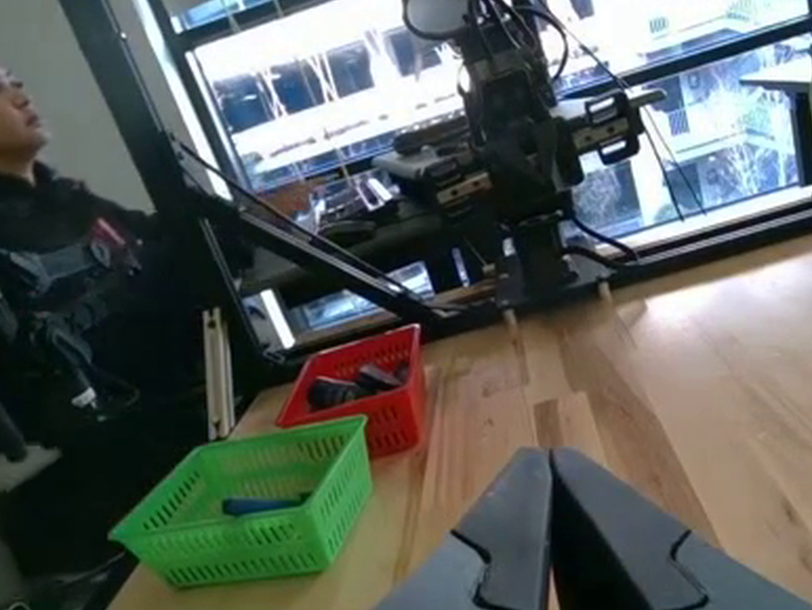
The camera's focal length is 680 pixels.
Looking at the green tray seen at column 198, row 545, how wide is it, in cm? 17.1 centimetres.
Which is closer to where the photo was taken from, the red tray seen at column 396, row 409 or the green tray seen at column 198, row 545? The green tray.
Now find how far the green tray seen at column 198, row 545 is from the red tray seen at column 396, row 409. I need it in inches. 6.7 inches.
